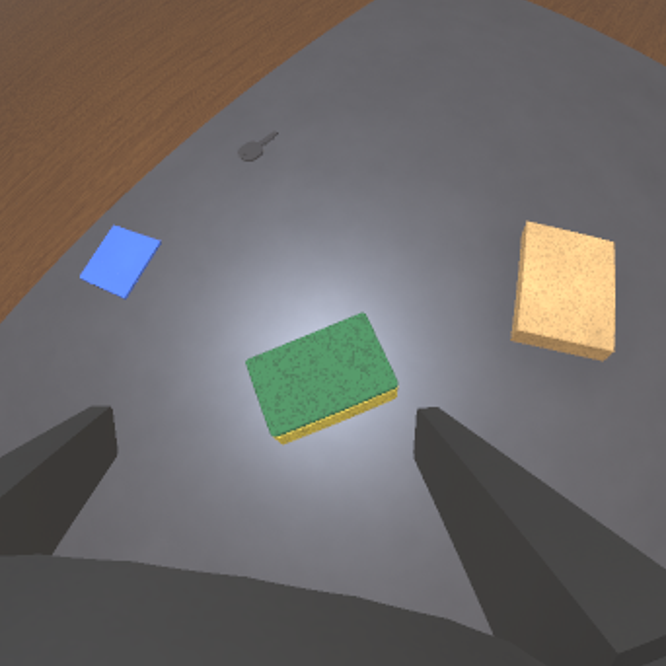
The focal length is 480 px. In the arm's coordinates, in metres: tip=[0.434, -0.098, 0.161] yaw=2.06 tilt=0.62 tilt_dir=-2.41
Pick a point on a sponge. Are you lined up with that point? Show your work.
Sponge: pixel (322, 378)
Going straight down, the gripper lands at: (331, 488)
Offset right in the image: about -0.002 m
Offset up in the image: about 0.076 m
Image right, in the arm's axes = (cos(yaw), sin(yaw)) = (cos(2.06), sin(2.06)) = (-0.470, 0.883)
Image up, in the arm's axes = (-sin(yaw), cos(yaw)) = (-0.883, -0.470)
Move = offset right * image right + offset up * image up = -0.002 * (-0.470, 0.883) + 0.076 * (-0.883, -0.470) = (-0.066, -0.037) m
New position = tip + move = (0.434, -0.098) + (-0.066, -0.037) = (0.368, -0.135) m
Distance to move = sqrt((-0.066)^2 + (-0.037)^2) = 0.076 m
Lined up (within 0.02 m)? 0.076 >= 0.02, so no
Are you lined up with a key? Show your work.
Key: pixel (254, 148)
Going straight down, the gripper lands at: (331, 488)
Offset right in the image: about -0.071 m
Offset up in the image: about 0.345 m
Image right, in the arm's axes = (cos(yaw), sin(yaw)) = (cos(2.06), sin(2.06)) = (-0.470, 0.883)
Image up, in the arm's axes = (-sin(yaw), cos(yaw)) = (-0.883, -0.470)
Move = offset right * image right + offset up * image up = -0.071 * (-0.470, 0.883) + 0.345 * (-0.883, -0.470) = (-0.271, -0.225) m
New position = tip + move = (0.434, -0.098) + (-0.271, -0.225) = (0.163, -0.323) m
Distance to move = sqrt((-0.271)^2 + (-0.225)^2) = 0.352 m
Lined up (within 0.02 m)? 0.352 >= 0.02, so no
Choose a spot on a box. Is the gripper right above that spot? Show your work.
Box: pixel (565, 293)
Going straight down, the gripper lands at: (331, 488)
Offset right in the image: about 0.200 m
Offset up in the image: about 0.135 m
Image right, in the arm's axes = (cos(yaw), sin(yaw)) = (cos(2.06), sin(2.06)) = (-0.470, 0.883)
Image up, in the arm's axes = (-sin(yaw), cos(yaw)) = (-0.883, -0.470)
Move = offset right * image right + offset up * image up = 0.200 * (-0.470, 0.883) + 0.135 * (-0.883, -0.470) = (-0.213, 0.113) m
New position = tip + move = (0.434, -0.098) + (-0.213, 0.113) = (0.221, 0.015) m
Distance to move = sqrt((-0.213)^2 + 0.113^2) = 0.241 m
Lined up (within 0.02 m)? 0.241 >= 0.02, so no
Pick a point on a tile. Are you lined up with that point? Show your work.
Tile: pixel (119, 261)
Going straight down, the gripper lands at: (331, 488)
Offset right in the image: about -0.206 m
Offset up in the image: about 0.217 m
Image right, in the arm's axes = (cos(yaw), sin(yaw)) = (cos(2.06), sin(2.06)) = (-0.470, 0.883)
Image up, in the arm's axes = (-sin(yaw), cos(yaw)) = (-0.883, -0.470)
Move = offset right * image right + offset up * image up = -0.206 * (-0.470, 0.883) + 0.217 * (-0.883, -0.470) = (-0.095, -0.284) m
New position = tip + move = (0.434, -0.098) + (-0.095, -0.284) = (0.339, -0.382) m
Distance to move = sqrt((-0.095)^2 + (-0.284)^2) = 0.299 m
Lined up (within 0.02 m)? 0.299 >= 0.02, so no
